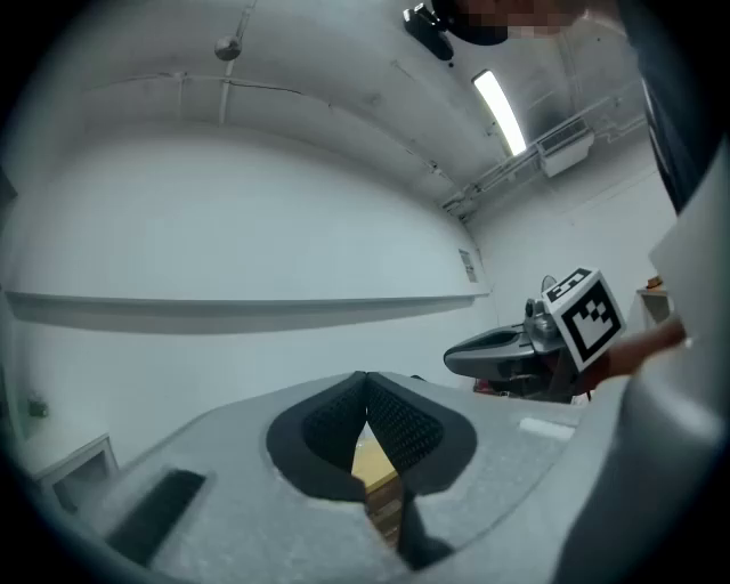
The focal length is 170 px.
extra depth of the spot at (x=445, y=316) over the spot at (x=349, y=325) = 62cm.
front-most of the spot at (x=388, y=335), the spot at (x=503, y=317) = The spot at (x=388, y=335).
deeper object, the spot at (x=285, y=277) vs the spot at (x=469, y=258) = The spot at (x=469, y=258).
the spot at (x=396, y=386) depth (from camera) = 8cm.
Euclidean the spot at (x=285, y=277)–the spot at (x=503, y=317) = 329cm.
